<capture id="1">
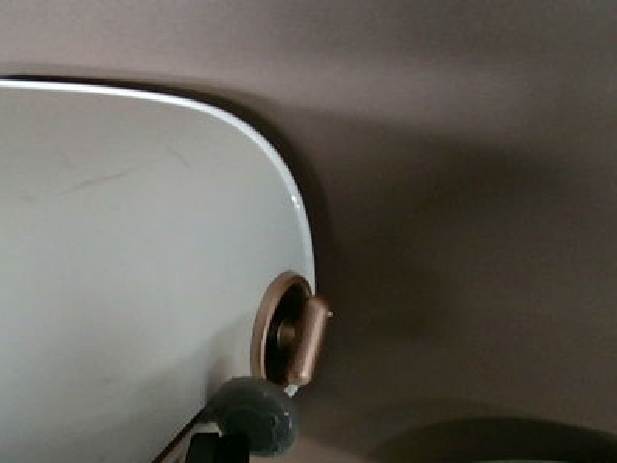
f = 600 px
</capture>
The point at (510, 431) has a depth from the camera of 22.1 centimetres.
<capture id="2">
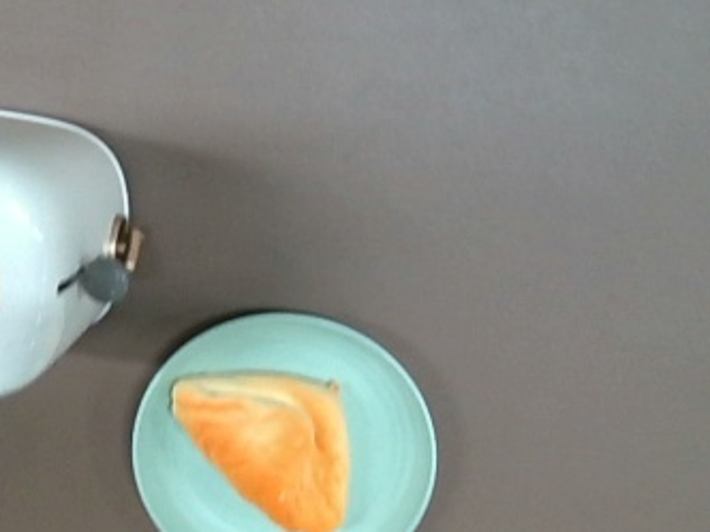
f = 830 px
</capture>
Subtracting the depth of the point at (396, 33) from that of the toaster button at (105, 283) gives -10.6 centimetres.
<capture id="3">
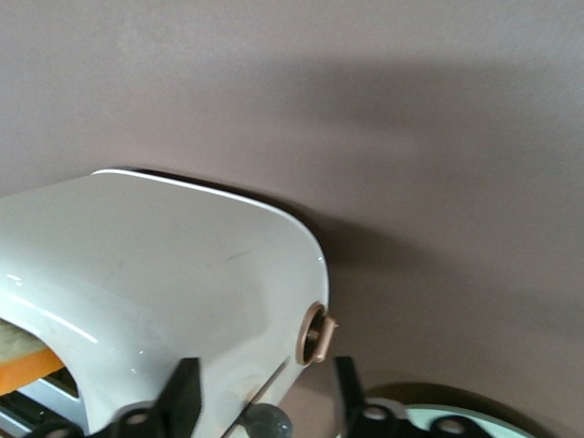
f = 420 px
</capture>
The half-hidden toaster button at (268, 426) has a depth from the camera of 18.6 centimetres.
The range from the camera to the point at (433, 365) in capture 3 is 27.7 centimetres.
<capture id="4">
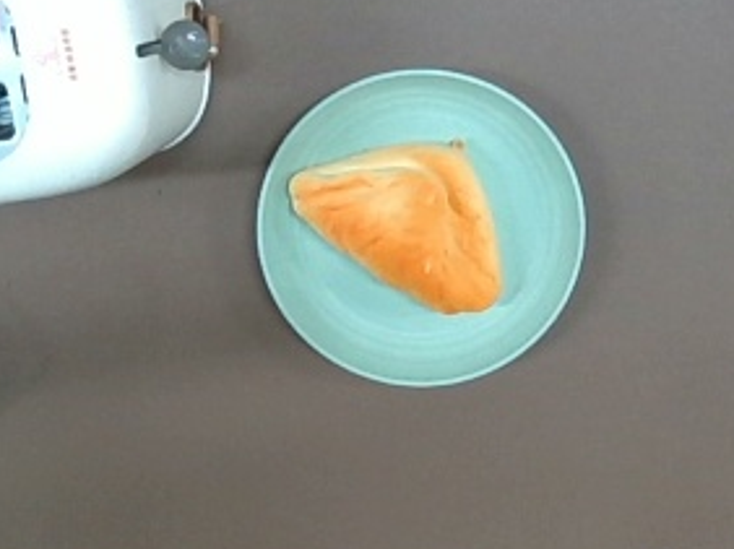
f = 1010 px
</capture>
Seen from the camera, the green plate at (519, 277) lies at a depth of 63.1 centimetres.
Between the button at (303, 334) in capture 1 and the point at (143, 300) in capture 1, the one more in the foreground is the point at (143, 300) in capture 1.
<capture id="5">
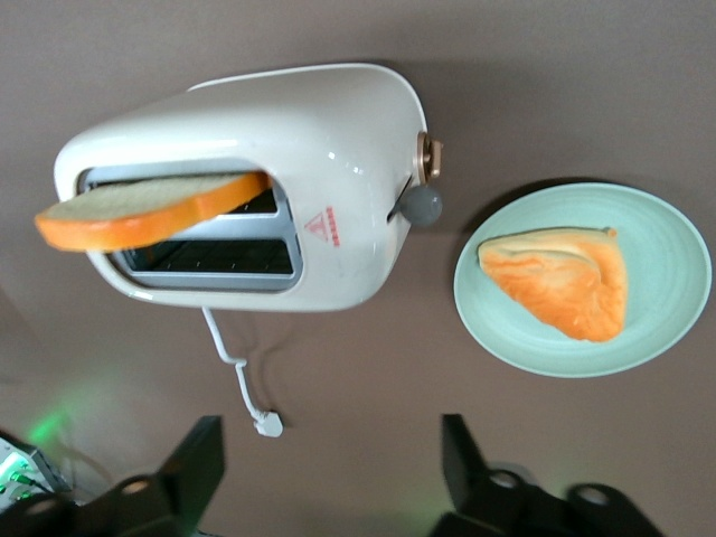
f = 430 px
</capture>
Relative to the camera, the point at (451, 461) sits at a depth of 12.6 centimetres.
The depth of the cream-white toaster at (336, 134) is 22.0 centimetres.
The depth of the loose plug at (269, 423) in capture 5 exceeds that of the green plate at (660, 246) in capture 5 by 25.2 centimetres.
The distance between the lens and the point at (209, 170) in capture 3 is 31.1 centimetres.
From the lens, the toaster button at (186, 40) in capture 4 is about 48.2 centimetres away.
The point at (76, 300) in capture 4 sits 65.9 centimetres from the camera.
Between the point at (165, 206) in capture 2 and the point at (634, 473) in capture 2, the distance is 35.7 centimetres.
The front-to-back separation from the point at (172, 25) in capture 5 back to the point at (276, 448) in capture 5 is 29.9 centimetres.
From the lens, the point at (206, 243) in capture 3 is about 22.4 centimetres away.
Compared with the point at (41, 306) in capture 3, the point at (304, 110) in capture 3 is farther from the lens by 9.6 centimetres.
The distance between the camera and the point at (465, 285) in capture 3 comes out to 25.3 centimetres.
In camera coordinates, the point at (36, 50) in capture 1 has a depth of 25.6 centimetres.
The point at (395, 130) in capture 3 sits 24.6 centimetres from the camera.
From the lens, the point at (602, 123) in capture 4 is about 60.8 centimetres away.
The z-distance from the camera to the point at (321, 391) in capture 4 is 66.8 centimetres.
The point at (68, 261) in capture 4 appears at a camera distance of 65.2 centimetres.
